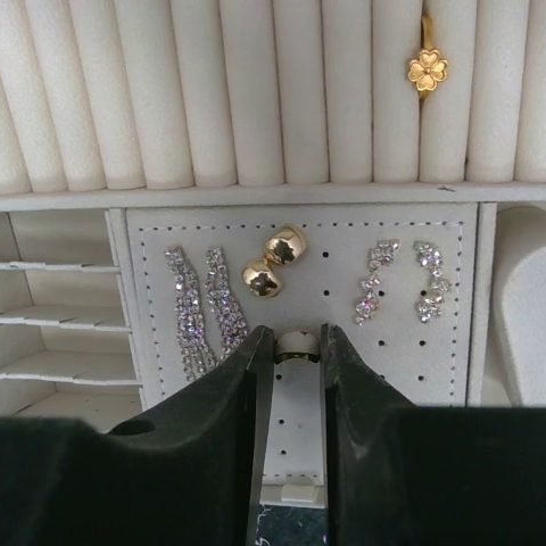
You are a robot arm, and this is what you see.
### Suppose someone mistakenly exchanged the positions of the sparkling strip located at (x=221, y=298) and the sparkly strip earring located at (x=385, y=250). Would the sparkly strip earring end up on the right or left of the sparkling strip from this camera's view?
a. left b. right
a.

### Slicing the image top to bottom at a point between the sparkling strip and the sparkly strip earring, would the sparkling strip be in the right or left half?
a. right b. left
b.

